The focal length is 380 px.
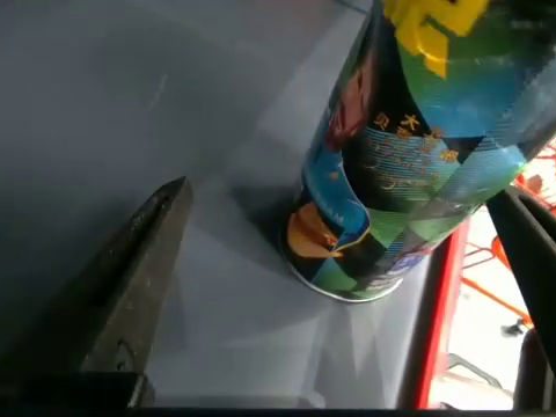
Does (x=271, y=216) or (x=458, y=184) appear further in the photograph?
(x=271, y=216)

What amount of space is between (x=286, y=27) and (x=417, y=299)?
0.21 meters

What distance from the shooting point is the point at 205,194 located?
0.593ft

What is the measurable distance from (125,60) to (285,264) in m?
0.15

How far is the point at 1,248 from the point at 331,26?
253 millimetres

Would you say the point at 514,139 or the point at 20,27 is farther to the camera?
the point at 20,27

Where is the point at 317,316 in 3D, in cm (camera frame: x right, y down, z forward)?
(1.7, 4.6, 16.1)

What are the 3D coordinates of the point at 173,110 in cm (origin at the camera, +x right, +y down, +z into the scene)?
(-5.5, -5.2, 20.6)

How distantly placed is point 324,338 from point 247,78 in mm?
160

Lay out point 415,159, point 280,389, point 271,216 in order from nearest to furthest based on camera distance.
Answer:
point 415,159 → point 280,389 → point 271,216

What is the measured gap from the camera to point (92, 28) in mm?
230

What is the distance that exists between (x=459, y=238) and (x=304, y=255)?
0.337ft

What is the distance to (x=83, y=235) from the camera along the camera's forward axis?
0.16 metres

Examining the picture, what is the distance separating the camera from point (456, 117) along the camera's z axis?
8.2 centimetres

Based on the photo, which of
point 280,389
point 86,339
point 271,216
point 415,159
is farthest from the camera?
point 271,216

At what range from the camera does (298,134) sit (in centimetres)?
21.6

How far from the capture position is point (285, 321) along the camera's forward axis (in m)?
0.16

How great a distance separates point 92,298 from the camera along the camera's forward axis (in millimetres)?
81

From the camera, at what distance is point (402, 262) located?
133 millimetres

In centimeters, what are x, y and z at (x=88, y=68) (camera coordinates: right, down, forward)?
(-10.0, -7.4, 20.9)

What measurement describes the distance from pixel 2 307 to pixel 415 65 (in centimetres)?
15.3

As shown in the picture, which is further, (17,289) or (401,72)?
(17,289)

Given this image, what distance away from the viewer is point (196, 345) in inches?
5.67
